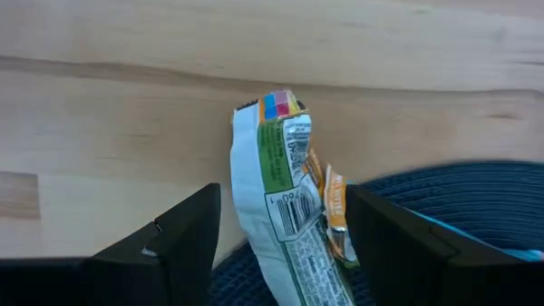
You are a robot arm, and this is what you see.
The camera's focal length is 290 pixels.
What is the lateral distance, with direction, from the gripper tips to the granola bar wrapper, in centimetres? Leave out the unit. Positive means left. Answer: +0.1
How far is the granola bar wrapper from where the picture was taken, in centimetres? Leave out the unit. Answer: 10.8
